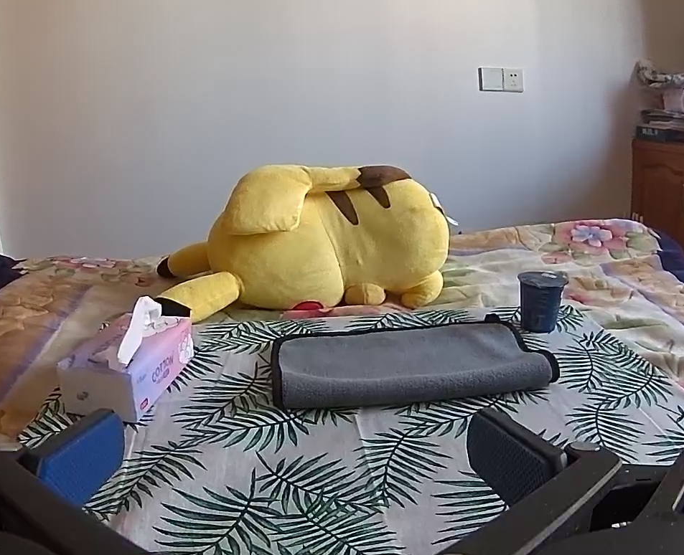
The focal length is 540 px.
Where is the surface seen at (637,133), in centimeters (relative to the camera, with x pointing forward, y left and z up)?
(177.0, -113.9, 55.2)

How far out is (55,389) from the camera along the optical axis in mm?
523

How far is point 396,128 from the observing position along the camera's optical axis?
68.53 inches

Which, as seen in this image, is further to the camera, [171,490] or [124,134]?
[124,134]

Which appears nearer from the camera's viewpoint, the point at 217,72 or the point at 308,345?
the point at 308,345

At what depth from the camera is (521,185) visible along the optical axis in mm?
1827

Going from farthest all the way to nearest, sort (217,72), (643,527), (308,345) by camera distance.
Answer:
(217,72)
(308,345)
(643,527)

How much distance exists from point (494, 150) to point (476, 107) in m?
0.163

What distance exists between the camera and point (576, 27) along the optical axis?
66.09 inches

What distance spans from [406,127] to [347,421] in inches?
56.89

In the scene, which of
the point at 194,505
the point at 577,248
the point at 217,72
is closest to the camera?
the point at 194,505

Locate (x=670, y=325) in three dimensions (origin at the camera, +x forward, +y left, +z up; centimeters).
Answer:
(67.6, -48.4, -6.6)

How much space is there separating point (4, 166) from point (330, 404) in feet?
5.744

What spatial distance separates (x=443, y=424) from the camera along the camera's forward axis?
1.475ft

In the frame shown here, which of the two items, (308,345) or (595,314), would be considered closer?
(308,345)

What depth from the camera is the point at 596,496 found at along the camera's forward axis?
7.8 centimetres

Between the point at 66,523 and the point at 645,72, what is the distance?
216.5cm

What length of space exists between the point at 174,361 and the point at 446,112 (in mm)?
1471

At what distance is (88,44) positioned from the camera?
1.548 metres

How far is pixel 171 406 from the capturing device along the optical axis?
1.587ft

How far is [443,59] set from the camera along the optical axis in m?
1.687

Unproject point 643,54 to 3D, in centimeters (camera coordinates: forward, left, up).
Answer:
(171.5, -119.1, 86.9)

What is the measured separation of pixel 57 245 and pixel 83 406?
1.529 meters
